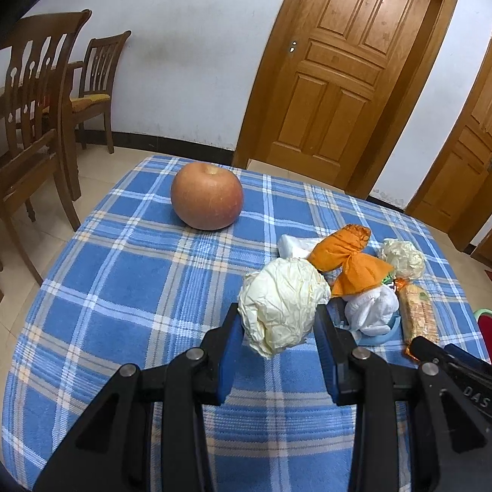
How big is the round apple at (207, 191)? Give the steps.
Real span: about 6.5 cm
Endpoints: (196, 229), (216, 166)
Span in pixels = sqrt((216 - 196)^2 + (229 - 166)^2) = 66 px
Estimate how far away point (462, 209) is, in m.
1.819
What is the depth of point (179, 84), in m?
1.086
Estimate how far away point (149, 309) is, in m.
0.156
